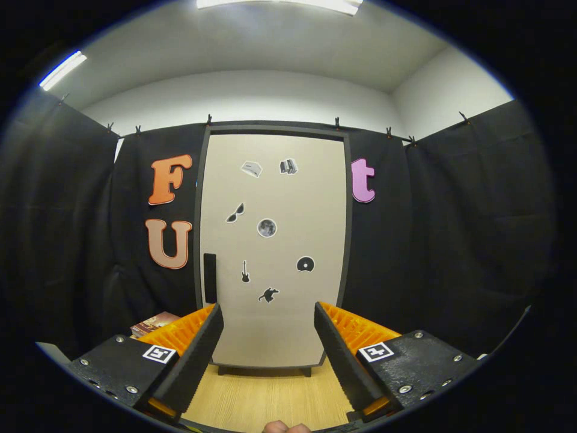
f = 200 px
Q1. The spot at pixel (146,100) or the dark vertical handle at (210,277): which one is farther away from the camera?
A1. spot at pixel (146,100)

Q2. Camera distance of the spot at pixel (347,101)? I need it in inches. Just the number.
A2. 54.8

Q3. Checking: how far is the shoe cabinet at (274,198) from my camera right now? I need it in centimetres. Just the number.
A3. 44.2

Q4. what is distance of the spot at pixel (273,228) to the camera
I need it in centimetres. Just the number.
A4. 43.7

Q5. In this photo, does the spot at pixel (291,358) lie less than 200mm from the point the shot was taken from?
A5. Nope

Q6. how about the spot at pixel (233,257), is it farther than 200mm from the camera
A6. Yep

